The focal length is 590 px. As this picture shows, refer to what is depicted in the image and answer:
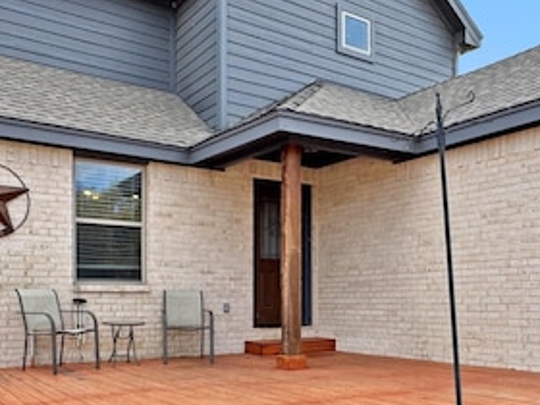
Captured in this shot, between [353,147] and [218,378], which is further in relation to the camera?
[353,147]

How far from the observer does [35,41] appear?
25.9 feet

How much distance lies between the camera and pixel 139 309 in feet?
22.4

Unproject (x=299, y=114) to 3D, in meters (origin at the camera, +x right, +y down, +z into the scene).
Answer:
(0.31, -0.85, 6.05)

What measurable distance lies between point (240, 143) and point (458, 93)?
2.93 metres

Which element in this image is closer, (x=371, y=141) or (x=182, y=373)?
(x=182, y=373)

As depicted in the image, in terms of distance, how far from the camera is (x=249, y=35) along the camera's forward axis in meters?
8.03

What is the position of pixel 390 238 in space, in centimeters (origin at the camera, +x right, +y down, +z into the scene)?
(152, 47, 733)

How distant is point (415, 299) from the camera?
6884 mm

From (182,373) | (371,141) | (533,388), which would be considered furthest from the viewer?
(371,141)

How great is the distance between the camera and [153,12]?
8960mm

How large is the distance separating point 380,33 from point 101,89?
171 inches

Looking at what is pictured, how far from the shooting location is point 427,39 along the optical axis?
393 inches

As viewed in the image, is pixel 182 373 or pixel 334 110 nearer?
pixel 182 373

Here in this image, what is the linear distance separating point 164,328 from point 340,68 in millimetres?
4677

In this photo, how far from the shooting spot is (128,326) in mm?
6640

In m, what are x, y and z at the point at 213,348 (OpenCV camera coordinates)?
(-0.65, 1.70, 6.67)

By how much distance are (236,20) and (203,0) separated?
70 centimetres

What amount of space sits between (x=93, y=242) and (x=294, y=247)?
2.34 metres

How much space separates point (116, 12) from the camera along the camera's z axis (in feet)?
28.2

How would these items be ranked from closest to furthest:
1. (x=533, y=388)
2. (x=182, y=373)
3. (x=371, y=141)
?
1. (x=533, y=388)
2. (x=182, y=373)
3. (x=371, y=141)

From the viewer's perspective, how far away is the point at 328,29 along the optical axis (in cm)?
880

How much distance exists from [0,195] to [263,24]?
4.07m
